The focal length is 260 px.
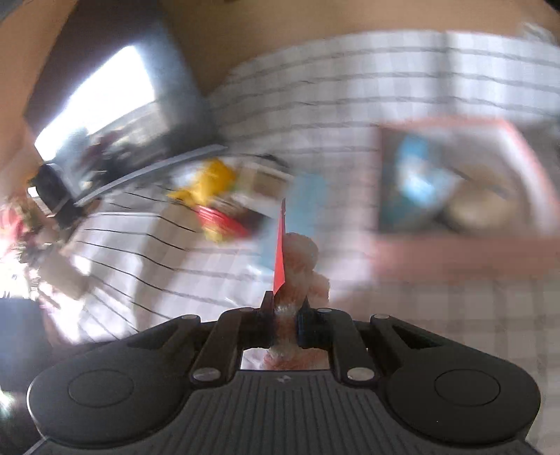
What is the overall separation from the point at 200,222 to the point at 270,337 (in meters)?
0.395

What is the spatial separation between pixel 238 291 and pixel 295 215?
12.2 centimetres

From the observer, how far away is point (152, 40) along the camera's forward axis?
0.906ft

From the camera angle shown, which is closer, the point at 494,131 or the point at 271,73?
the point at 494,131

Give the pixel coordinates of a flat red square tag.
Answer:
[279,252]

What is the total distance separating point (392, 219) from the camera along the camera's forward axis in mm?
249

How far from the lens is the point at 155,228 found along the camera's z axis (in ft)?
1.423

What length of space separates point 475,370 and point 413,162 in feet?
0.909

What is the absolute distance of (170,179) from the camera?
22.78 inches

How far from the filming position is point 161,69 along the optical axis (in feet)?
1.020

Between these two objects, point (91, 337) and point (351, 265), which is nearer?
point (351, 265)

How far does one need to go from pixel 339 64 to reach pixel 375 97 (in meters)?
0.075

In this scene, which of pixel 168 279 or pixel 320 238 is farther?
pixel 168 279

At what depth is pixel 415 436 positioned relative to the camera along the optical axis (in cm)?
3.5

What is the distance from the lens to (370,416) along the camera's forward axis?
0.140 feet

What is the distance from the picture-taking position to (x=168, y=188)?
1.836 ft

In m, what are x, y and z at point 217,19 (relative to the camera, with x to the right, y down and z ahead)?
(-0.116, -0.378, 0.331)

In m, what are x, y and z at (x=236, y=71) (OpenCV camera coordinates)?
(-0.088, -0.304, 0.412)
